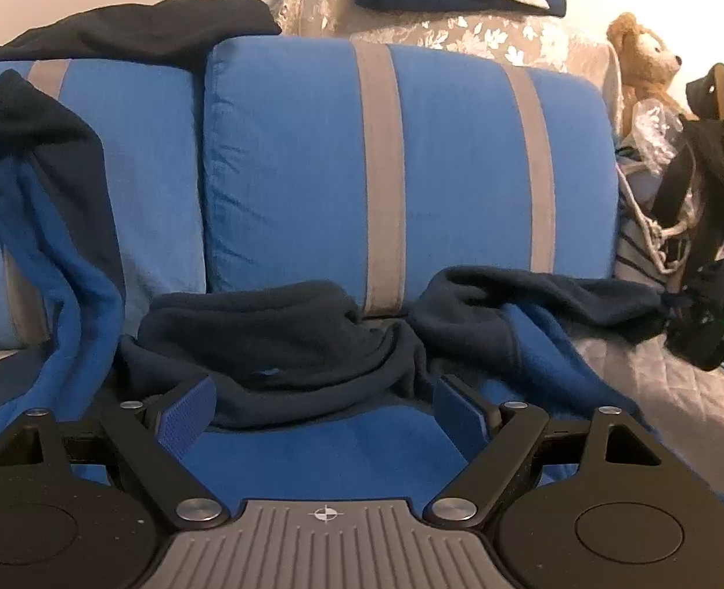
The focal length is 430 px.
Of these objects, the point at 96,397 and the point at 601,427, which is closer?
the point at 601,427

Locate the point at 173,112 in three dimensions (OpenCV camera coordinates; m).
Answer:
(-0.202, -0.198, 0.406)

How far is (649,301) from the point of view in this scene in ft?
1.375

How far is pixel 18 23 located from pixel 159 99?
0.427m

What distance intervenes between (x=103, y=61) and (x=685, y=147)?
2.655ft

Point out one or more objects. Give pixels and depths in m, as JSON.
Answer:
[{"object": "spread blue hoodie", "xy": [329, 442], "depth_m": 0.284}]

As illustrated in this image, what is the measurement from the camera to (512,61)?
0.610m

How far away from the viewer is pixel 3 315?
311mm

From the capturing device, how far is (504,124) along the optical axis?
504mm

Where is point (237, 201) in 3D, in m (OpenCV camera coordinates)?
(-0.130, -0.098, 0.431)

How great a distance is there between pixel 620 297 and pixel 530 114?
0.268m

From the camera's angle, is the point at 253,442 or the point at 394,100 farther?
the point at 394,100

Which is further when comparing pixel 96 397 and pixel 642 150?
pixel 642 150

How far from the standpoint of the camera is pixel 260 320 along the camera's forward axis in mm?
322

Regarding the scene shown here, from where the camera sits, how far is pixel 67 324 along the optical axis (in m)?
0.280

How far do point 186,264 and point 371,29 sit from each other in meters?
0.424

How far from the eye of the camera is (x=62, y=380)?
0.236m

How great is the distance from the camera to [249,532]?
5.4 cm
